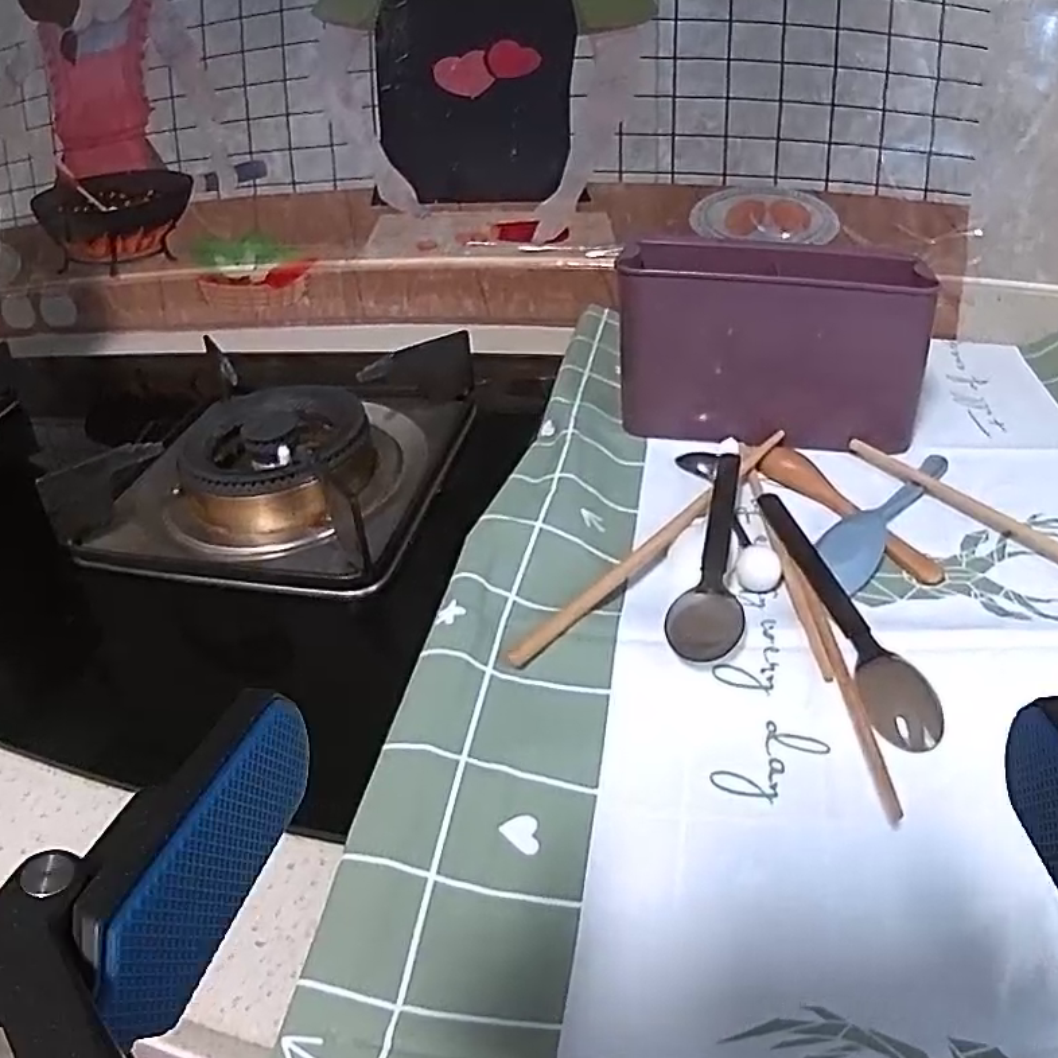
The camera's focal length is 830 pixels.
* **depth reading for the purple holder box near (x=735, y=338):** 19 inches.
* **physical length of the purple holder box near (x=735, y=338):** 7 inches.
